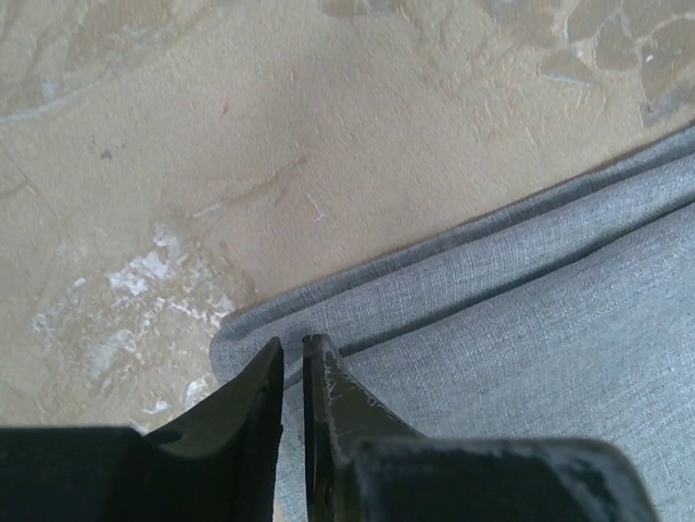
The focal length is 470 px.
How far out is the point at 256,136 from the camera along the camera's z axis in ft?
0.526

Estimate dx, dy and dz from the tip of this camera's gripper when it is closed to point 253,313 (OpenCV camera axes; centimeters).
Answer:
(-1.9, -0.7, 2.1)

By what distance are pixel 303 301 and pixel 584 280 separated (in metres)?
0.105

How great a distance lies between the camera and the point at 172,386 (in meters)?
0.170

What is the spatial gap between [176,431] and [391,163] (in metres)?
0.120

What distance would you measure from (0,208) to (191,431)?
0.430 ft

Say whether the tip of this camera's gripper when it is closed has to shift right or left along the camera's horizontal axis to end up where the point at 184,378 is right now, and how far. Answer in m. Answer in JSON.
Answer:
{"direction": "left", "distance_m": 0.046}

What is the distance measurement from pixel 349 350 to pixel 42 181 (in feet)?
0.402

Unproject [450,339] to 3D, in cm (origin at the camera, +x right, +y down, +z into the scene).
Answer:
(3.7, 2.9, 17.3)

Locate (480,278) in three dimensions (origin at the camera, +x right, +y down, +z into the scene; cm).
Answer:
(4.9, 0.7, 17.5)

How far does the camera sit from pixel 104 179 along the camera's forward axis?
157 mm

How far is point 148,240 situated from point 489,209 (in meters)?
0.124

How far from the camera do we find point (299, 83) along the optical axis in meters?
0.159

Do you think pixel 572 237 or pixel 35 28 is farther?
pixel 572 237

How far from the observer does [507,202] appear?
0.573 ft

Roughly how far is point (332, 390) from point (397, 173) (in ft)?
0.307

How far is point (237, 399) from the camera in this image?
3.61 inches

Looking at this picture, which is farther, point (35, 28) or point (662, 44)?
point (662, 44)

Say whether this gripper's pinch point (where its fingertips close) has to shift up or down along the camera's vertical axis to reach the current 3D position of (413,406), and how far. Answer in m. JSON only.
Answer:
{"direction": "down", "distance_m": 0.028}

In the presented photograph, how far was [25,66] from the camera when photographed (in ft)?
0.486

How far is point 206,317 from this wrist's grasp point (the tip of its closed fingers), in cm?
4.2

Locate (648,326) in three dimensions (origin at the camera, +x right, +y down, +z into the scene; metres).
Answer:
(0.117, 0.026, 0.186)

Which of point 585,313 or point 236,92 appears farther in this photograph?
point 585,313

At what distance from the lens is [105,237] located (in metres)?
0.159

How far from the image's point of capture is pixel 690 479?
197mm
